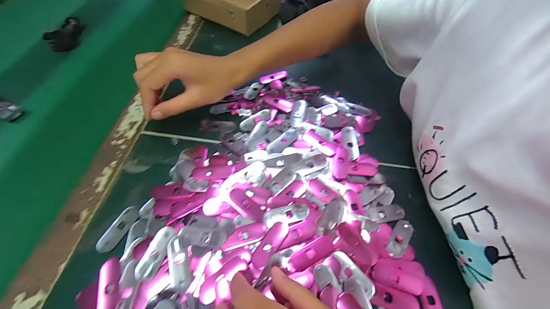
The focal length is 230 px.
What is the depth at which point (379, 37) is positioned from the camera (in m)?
0.32

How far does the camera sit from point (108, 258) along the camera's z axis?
23.1cm

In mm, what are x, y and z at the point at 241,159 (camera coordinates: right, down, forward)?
(-42, 7, 297)

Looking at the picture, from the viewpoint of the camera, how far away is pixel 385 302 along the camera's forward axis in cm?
22.2

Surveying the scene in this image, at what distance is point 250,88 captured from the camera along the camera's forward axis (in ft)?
1.23

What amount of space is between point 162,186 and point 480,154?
0.32 m

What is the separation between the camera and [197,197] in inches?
10.50

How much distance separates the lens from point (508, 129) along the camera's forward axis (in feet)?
0.61

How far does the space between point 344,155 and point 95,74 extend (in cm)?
54.5

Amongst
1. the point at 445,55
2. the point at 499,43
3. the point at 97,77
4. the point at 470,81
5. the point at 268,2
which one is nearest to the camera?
the point at 499,43

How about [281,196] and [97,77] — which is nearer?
[281,196]

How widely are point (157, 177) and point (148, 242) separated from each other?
78mm

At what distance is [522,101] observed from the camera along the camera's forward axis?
178mm

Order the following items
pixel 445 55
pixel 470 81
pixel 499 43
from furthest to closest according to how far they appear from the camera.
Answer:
pixel 445 55, pixel 470 81, pixel 499 43

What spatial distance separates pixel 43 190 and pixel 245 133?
324 millimetres

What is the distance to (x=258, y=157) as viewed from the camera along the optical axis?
30.0 cm

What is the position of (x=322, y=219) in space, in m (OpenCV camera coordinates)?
(0.052, 0.072, 0.255)

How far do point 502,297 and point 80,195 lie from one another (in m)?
0.43

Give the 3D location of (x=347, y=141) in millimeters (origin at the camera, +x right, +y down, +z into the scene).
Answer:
(99, -18, 320)

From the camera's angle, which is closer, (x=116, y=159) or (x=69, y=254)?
(x=69, y=254)

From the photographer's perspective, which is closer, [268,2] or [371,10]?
[371,10]

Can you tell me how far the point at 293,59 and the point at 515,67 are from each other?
245mm

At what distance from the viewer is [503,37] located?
187 mm
